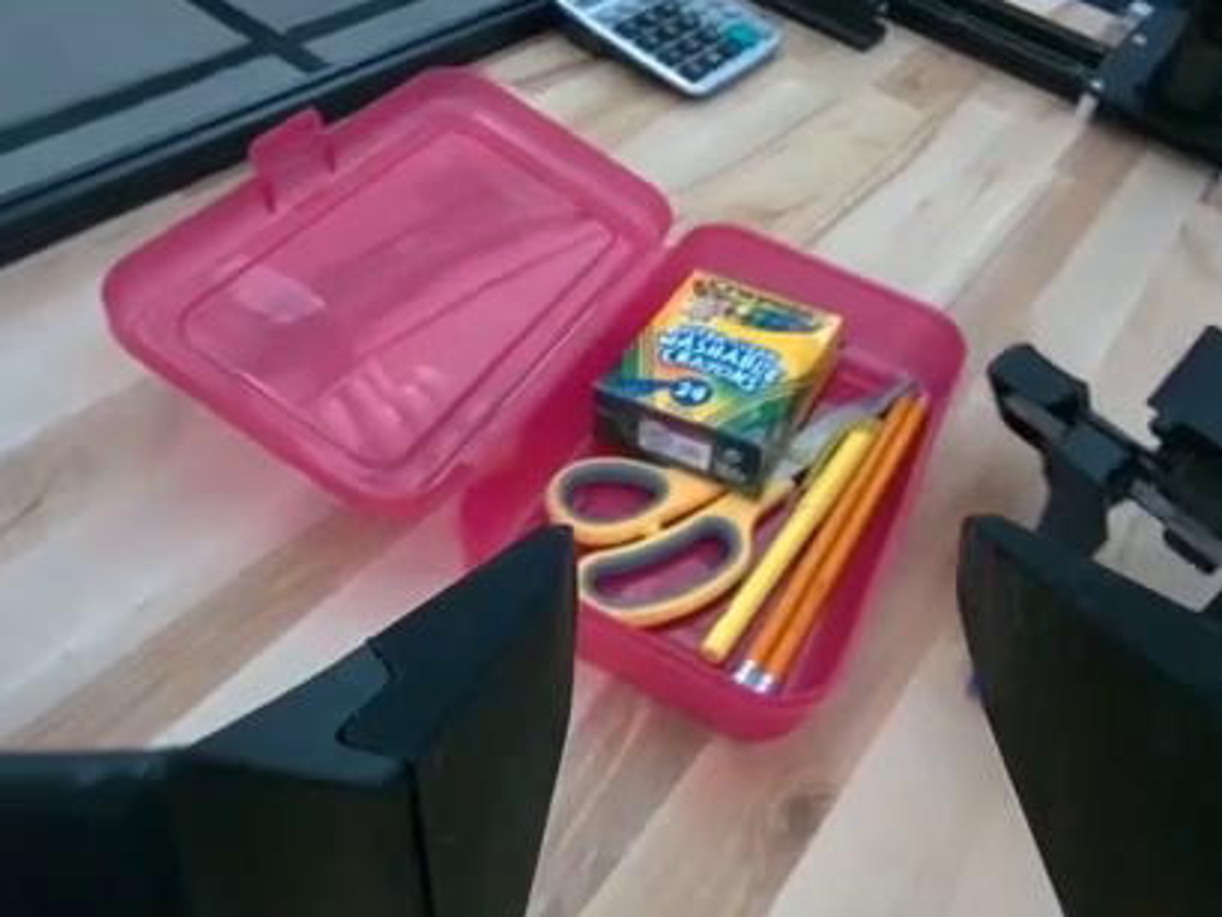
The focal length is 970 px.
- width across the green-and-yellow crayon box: 2.9 inches
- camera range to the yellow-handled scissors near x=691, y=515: 14.8 inches
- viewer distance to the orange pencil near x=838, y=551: 14.5 inches
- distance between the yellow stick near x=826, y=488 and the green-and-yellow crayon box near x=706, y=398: 2.4 inches
